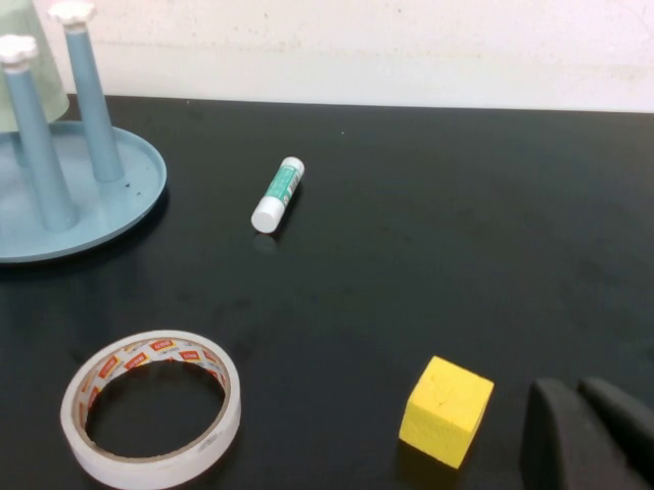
[request] Depth to point column 580, row 375, please. Round it. Use a full sentence.
[reply] In this image, the depth of point column 580, row 375 is roughly 39 centimeters.
[request] Straight-line distance, the stand at column 139, row 189 to the yellow cube at column 446, row 410? Round it. Use a full sentence.
[reply] The segment joining the stand at column 139, row 189 and the yellow cube at column 446, row 410 has a length of 31 centimeters.
[request] Looking at this photo, is the stand at column 139, row 189 farther from the camera than the yellow cube at column 446, row 410? Reply YES or NO.
[reply] YES
[request] Can you estimate how far point column 121, row 226 is from point column 120, row 177? Round it. Use a full sentence.
[reply] From point column 120, row 177 to point column 121, row 226 it is 7 centimeters.
[request] quick q: point column 176, row 118 farther from cam than point column 120, row 177? Reply YES or NO.
[reply] YES
